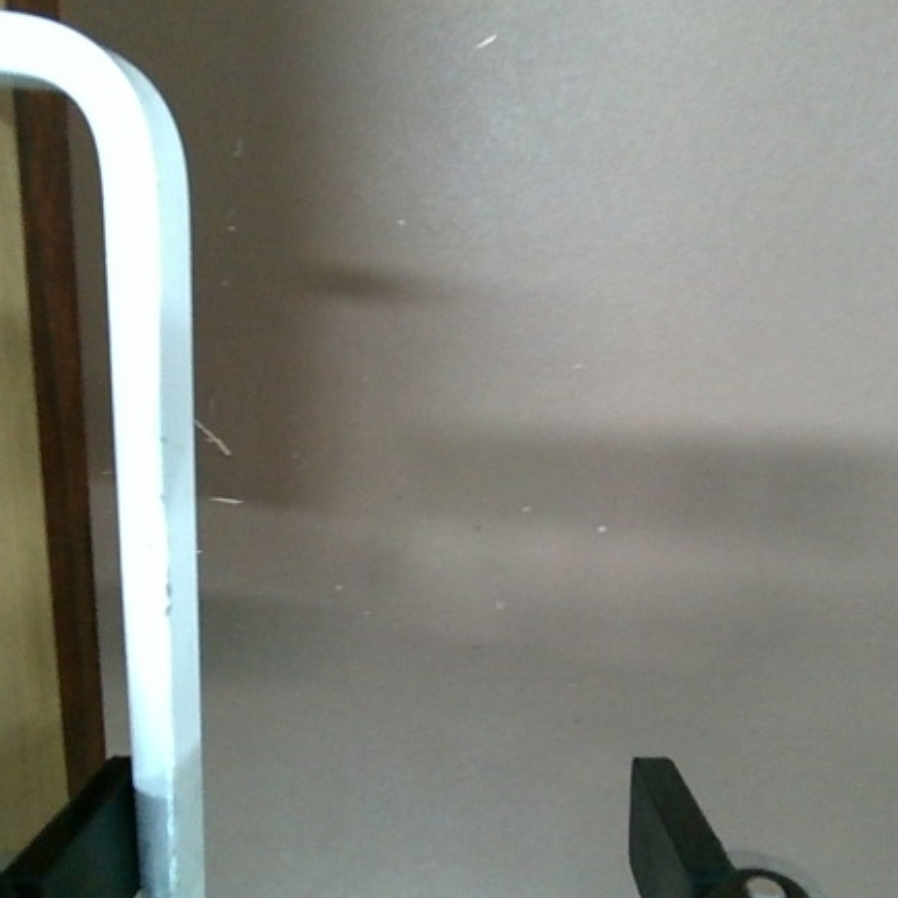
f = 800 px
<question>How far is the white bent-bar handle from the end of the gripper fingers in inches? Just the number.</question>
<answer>5.7</answer>
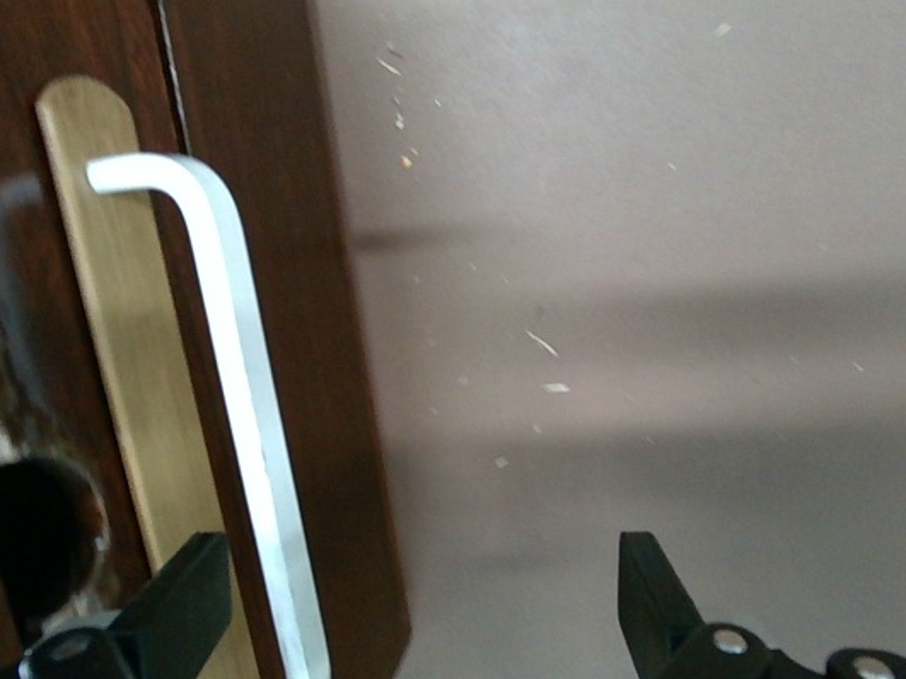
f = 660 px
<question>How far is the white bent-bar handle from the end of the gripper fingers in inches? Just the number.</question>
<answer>4.3</answer>
